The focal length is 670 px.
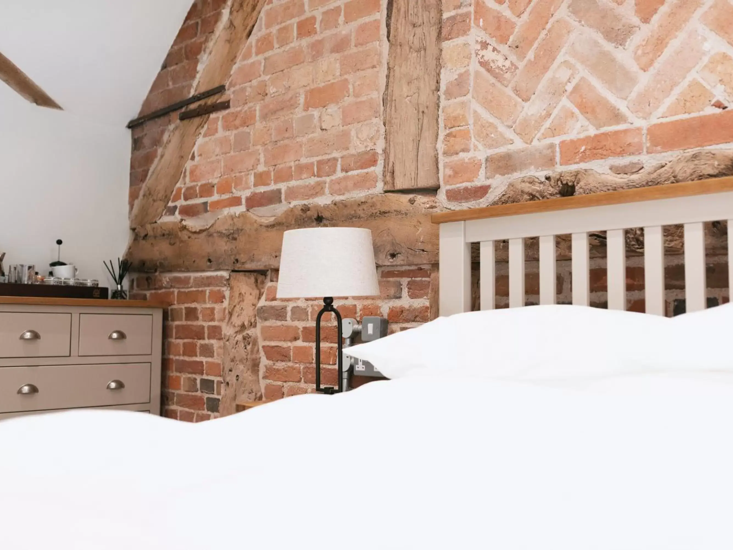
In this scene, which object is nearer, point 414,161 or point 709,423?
point 709,423

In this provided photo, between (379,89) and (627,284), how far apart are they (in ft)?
3.74

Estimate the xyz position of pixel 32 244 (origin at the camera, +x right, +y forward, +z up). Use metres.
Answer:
(-1.61, 3.27, 0.15)

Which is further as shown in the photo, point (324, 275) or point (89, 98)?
point (89, 98)

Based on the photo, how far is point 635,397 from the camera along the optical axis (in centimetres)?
73

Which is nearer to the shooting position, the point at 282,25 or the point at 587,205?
the point at 587,205

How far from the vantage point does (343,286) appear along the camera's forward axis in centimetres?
202

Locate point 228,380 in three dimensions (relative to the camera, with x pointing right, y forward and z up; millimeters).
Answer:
(-598, 2933, -457)

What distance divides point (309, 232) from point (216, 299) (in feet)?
3.70

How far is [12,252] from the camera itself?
10.5 ft

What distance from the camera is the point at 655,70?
5.99 feet

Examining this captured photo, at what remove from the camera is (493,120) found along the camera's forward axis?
215cm

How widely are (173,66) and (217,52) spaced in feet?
1.21

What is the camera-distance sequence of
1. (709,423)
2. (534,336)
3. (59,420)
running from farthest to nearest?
(534,336)
(59,420)
(709,423)

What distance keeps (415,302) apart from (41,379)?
64.7 inches

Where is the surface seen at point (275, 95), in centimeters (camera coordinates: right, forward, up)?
(-38, 285, 76)

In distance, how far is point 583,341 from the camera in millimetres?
1249

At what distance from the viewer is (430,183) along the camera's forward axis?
2.28 meters

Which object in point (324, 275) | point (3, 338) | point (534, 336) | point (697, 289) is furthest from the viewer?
point (3, 338)

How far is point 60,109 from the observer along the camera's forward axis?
3.39 meters

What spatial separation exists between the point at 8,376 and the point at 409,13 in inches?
83.4

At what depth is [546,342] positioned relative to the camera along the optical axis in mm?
1295

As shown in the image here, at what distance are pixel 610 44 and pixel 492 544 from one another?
176cm
